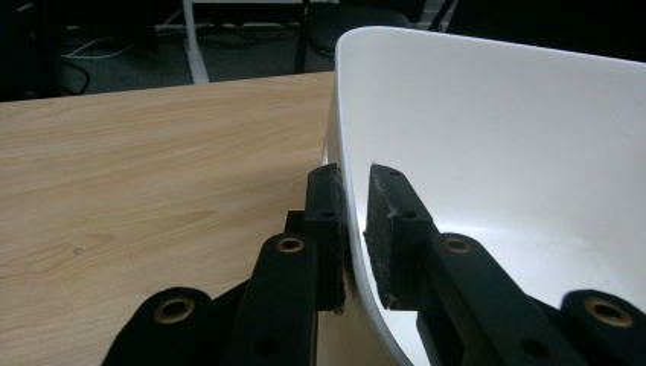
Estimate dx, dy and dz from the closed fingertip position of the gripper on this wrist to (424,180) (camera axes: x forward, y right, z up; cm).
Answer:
(14.0, 6.8, 1.0)

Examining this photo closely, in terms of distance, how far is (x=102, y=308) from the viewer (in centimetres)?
19.8

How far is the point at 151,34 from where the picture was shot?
1.38 meters

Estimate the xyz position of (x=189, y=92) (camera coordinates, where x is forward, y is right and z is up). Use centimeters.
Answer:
(37.4, -15.1, 10.4)

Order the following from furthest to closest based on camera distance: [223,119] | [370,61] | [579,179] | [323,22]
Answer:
1. [323,22]
2. [223,119]
3. [579,179]
4. [370,61]

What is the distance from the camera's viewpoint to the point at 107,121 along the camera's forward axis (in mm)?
321

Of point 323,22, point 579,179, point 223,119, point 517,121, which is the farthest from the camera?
point 323,22

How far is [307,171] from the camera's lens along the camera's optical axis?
1.004 feet

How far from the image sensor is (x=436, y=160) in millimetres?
248

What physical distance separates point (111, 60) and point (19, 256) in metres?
1.68

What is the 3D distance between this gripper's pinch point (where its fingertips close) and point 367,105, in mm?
119

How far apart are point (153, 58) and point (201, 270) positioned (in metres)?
1.71

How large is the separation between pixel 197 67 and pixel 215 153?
142.7 centimetres

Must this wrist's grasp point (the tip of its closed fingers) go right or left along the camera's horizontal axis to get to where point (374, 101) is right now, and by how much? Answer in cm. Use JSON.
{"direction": "right", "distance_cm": 2.4}

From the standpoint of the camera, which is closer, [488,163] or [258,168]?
[488,163]

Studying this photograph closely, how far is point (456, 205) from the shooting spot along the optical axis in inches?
10.46

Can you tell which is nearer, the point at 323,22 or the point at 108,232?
the point at 108,232

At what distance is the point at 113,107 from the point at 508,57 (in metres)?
0.36

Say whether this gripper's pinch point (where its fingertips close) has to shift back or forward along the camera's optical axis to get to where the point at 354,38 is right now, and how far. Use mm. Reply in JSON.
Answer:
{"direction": "forward", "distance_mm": 75}

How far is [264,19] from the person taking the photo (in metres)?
2.02

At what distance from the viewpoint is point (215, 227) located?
0.25 metres

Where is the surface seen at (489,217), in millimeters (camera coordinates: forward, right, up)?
(272, 137, -28)

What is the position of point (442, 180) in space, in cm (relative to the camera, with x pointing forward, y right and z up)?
(25.6, 9.2, 0.2)

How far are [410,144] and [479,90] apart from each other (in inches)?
2.22

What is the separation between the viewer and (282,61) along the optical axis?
1.75m

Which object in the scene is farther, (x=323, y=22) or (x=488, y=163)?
(x=323, y=22)

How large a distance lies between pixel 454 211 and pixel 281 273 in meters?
0.23
